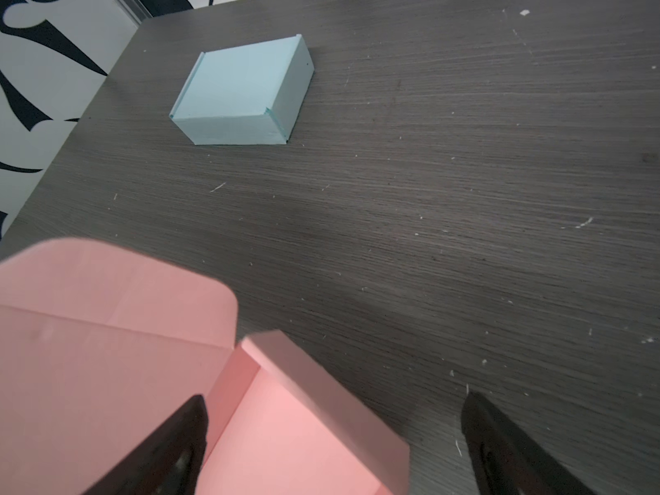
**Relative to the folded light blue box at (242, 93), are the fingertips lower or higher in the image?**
In the image, the fingertips appear lower than the folded light blue box at (242, 93).

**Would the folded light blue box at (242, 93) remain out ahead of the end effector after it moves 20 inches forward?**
Nope.

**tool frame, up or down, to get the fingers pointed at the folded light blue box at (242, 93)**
You'd move up.

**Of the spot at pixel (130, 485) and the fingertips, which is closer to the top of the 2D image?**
The fingertips are nearer the top of the 2D image than the spot at pixel (130, 485).

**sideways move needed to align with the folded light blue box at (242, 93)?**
Should be 3.9 inches to the left.

